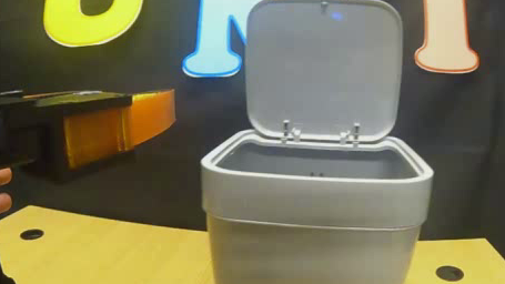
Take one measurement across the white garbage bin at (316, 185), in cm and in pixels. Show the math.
True size ≈ 18.4 cm
Opposite edges: (202, 186), (430, 186)
Size in pixels = 430 − 202 = 228 px
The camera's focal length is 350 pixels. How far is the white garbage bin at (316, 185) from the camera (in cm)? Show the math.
Depth = focal length × true size / size in pixels = 350 × 18.4 / 228 = 28.2 cm
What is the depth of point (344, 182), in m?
0.258
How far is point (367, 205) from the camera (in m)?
0.262
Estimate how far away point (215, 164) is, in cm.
30.6
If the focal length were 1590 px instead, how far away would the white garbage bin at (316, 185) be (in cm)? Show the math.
Depth = focal length × true size / size in pixels = 1590 × 18.4 / 228 = 128.3 cm
